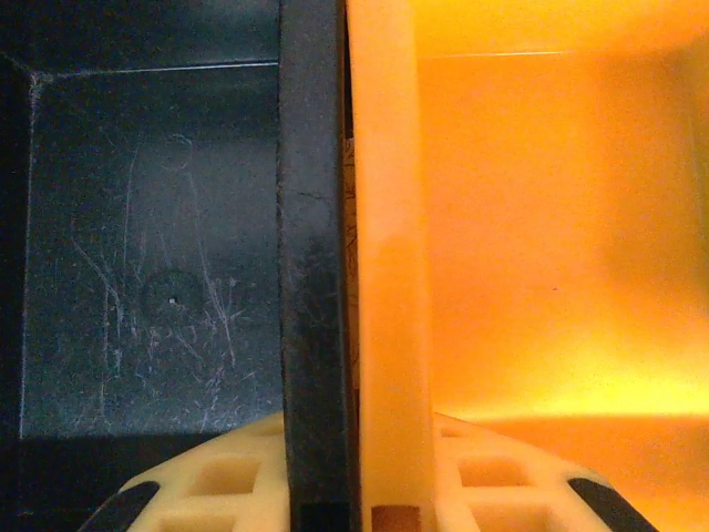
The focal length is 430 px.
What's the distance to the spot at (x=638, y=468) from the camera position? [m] about 0.129 m
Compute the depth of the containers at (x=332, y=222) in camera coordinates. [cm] about 6.2 cm
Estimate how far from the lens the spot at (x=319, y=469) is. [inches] about 2.3 in
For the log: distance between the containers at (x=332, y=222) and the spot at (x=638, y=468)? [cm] about 13.0 cm
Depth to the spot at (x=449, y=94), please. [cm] about 14.0 cm
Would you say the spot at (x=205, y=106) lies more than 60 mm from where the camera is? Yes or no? yes
